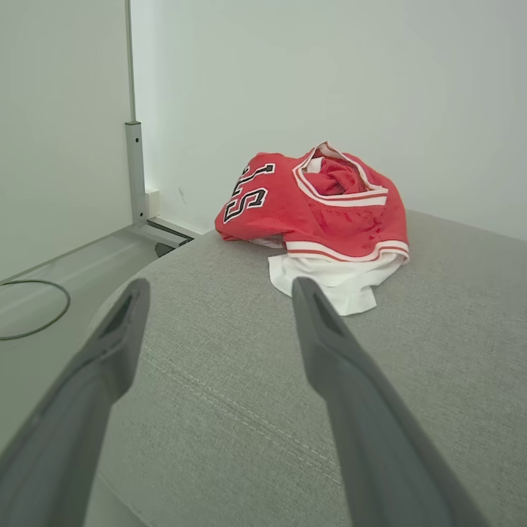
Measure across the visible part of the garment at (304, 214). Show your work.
Actual size ≈ 20.3 cm
Opposite edges: (242, 172), (392, 274)
Size in pixels = √((392 - 242)² + (274 - 172)²) = 181 px
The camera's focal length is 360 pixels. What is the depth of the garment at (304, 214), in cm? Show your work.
Distance = focal length · actual size / size in pixels = 360 · 20.3 / 181 = 40.4 cm
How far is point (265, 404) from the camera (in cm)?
26.6
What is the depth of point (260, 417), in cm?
25.9
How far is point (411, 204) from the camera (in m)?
0.724
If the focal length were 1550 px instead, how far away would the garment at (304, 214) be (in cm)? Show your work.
Distance = focal length · actual size / size in pixels = 1550 · 20.3 / 181 = 173.8 cm
